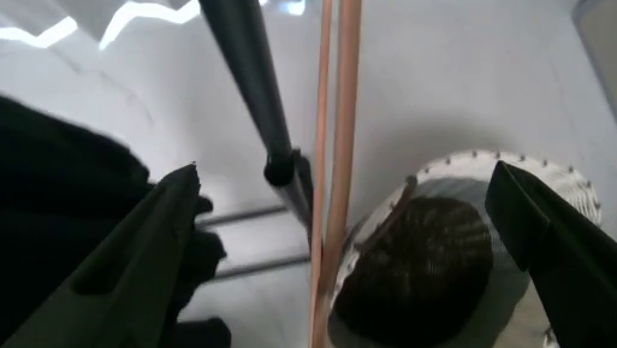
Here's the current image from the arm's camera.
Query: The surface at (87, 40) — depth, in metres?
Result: Around 1.138 m
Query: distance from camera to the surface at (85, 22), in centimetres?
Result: Around 108.6 cm
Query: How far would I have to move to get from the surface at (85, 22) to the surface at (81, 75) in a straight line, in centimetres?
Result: Around 14.6 cm
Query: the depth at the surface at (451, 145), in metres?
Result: Around 1.074 m
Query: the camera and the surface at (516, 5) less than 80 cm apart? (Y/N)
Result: N
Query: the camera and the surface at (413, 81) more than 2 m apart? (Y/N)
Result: N
